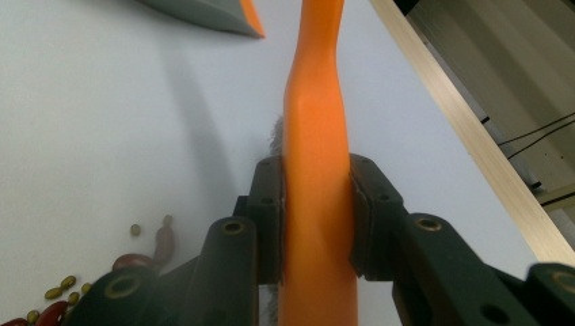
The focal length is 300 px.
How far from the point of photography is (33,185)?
0.442 ft

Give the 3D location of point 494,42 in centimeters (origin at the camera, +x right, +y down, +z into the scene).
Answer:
(84.2, -48.5, 118.7)

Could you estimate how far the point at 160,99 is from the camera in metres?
0.184

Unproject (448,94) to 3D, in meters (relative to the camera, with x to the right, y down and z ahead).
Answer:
(0.200, -0.084, 0.364)

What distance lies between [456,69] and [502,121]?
31.3 centimetres

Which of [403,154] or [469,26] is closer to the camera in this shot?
[403,154]

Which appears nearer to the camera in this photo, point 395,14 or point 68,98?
point 68,98

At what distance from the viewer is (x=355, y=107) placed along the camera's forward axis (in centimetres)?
25.2

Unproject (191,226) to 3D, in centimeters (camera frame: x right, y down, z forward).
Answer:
(-4.9, 3.3, 15.2)

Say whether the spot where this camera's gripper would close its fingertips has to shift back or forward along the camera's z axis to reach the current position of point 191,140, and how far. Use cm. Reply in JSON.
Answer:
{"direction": "forward", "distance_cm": 6.5}

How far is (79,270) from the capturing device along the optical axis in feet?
0.408

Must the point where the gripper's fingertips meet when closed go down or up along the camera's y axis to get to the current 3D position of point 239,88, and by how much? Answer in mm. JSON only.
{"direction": "up", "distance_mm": 60}

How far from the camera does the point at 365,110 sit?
0.837 ft

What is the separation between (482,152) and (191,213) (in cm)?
31.6

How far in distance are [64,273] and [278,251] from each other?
0.104m

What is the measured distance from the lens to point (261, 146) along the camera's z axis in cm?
19.4

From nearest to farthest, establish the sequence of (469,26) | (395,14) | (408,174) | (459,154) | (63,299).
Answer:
(63,299)
(408,174)
(459,154)
(395,14)
(469,26)

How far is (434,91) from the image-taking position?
1.148 feet

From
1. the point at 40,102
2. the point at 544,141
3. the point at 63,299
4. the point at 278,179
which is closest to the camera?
the point at 278,179

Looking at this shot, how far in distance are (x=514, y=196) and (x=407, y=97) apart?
0.155 m

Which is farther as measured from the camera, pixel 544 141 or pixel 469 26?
pixel 469 26

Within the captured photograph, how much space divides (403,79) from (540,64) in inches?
44.84

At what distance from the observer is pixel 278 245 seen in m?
0.076

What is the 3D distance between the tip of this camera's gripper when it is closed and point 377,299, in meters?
0.101

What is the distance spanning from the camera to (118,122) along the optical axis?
166 mm

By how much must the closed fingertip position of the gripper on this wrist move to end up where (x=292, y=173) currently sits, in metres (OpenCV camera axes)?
(-0.007, -0.003, -0.025)

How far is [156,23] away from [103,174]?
12.9 cm
